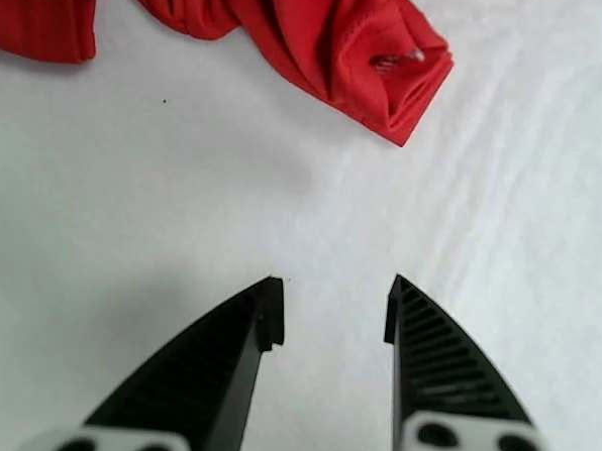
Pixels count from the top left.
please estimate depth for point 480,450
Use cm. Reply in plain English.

The image puts point 480,450 at a depth of 7.1 cm.

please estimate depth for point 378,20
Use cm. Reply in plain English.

The image puts point 378,20 at a depth of 12.5 cm.

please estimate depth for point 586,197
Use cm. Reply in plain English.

The image puts point 586,197 at a depth of 15.3 cm.

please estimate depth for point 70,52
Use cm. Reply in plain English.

The image puts point 70,52 at a depth of 15.1 cm.

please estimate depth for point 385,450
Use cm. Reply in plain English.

The image puts point 385,450 at a depth of 18.3 cm.

